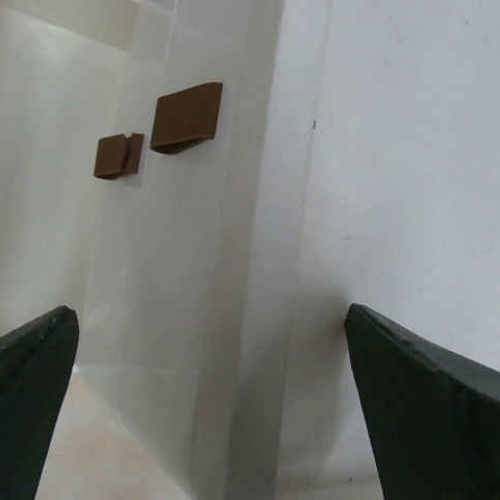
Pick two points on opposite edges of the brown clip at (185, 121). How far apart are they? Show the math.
Real span ≈ 2.3 cm
Opposite edges: (181, 151), (190, 88)
Span in pixels = √((190 - 181)² + (151 - 88)²) = 64 px
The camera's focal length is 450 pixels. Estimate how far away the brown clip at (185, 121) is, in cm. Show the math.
Distance from the camera = focal length · real span / span in pixels = 450 · 2.3 / 64 = 16.2 cm
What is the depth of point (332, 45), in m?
0.15
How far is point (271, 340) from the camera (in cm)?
12.5
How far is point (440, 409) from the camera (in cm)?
8.7
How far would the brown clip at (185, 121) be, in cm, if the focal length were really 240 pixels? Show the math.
Distance from the camera = focal length · real span / span in pixels = 240 · 2.3 / 64 = 8.6 cm
